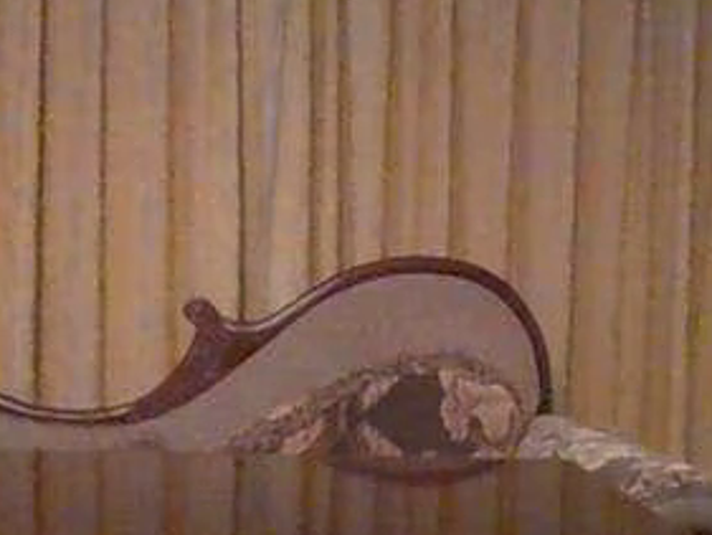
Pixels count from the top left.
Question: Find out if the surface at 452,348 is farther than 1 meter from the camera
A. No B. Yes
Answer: B. Yes

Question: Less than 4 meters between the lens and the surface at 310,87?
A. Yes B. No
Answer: A. Yes

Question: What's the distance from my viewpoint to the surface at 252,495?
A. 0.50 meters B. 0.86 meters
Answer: B. 0.86 meters

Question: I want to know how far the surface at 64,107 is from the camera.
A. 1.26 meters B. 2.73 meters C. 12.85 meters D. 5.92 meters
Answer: B. 2.73 meters

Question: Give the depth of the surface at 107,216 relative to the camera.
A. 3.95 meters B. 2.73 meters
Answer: B. 2.73 meters

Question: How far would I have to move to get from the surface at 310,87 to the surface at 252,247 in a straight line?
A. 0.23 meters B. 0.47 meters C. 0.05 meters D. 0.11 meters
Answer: B. 0.47 meters

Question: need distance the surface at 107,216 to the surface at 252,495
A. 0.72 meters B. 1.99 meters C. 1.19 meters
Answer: B. 1.99 meters

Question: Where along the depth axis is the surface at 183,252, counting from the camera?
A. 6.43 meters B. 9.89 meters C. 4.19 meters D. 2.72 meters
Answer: D. 2.72 meters

